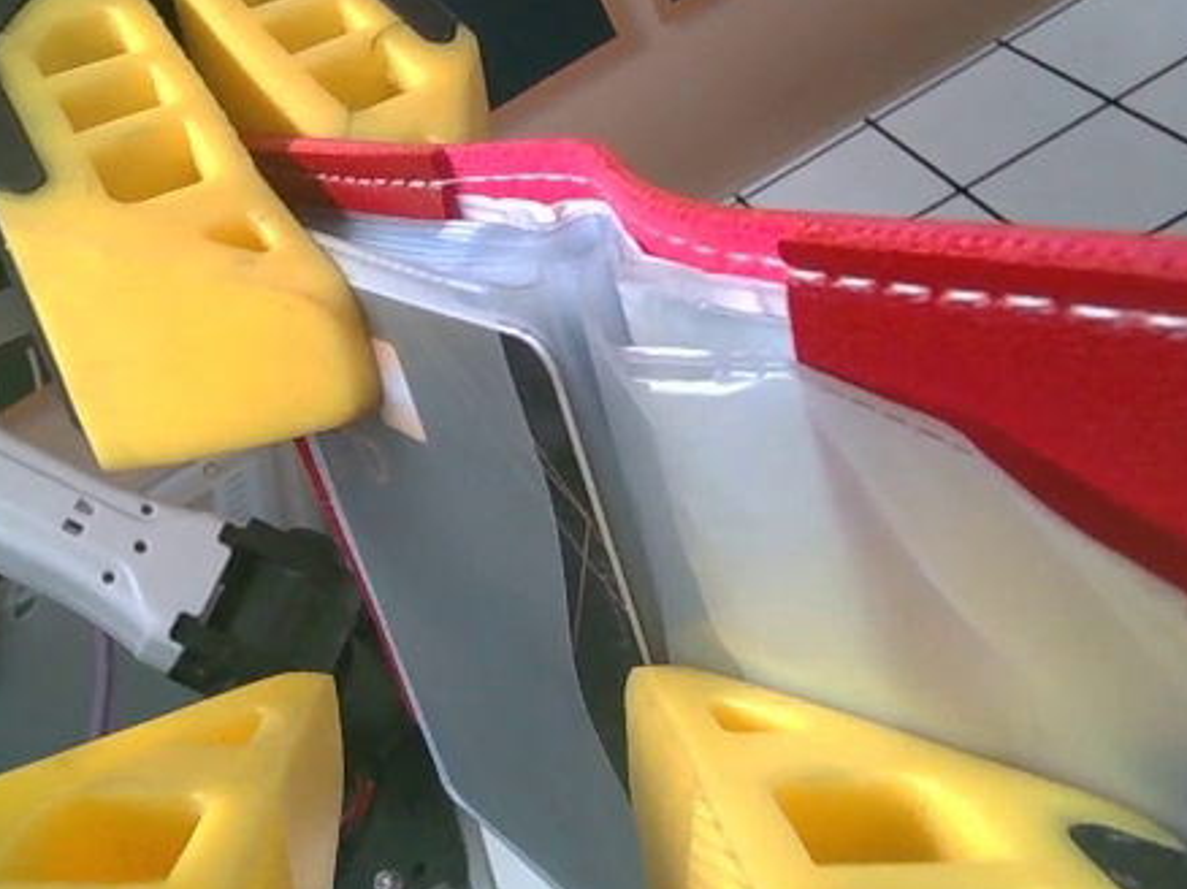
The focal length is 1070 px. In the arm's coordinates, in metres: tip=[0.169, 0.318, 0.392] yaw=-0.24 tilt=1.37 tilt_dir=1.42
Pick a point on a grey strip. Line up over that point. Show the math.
Grey strip: at (464, 535)
Where the gripper would land: (583, 834)
Error right in the picture: about 0.001 m
Error up in the picture: about 0.017 m
Picture right, in the arm's axes = (cos(yaw), sin(yaw)) = (cos(-0.24), sin(-0.24)) = (0.971, -0.238)
Picture up, in the arm's axes = (-sin(yaw), cos(yaw)) = (0.238, 0.971)
Move = error right * picture right + error up * picture up = 0.001 * (0.971, -0.238) + 0.017 * (0.238, 0.971) = (0.005, 0.016) m
Goal = tip + move = (0.169, 0.318) + (0.005, 0.016) = (0.174, 0.334) m
Distance to move = sqrt(0.005^2 + 0.016^2) = 0.017 m
Lined up to begin with (within 0.02 m)? 0.017 < 0.02, so yes
